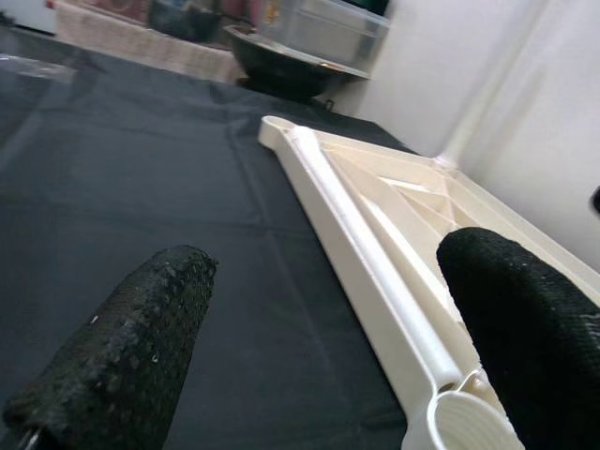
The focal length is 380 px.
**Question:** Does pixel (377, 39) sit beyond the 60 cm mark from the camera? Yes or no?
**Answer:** Yes

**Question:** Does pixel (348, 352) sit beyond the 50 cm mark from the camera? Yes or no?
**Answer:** No

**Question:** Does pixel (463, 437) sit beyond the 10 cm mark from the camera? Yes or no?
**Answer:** Yes

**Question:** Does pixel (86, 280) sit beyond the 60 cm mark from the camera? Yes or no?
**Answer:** No

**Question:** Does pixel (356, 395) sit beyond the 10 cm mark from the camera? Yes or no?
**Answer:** Yes

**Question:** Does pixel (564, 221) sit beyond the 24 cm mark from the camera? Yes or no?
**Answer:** Yes

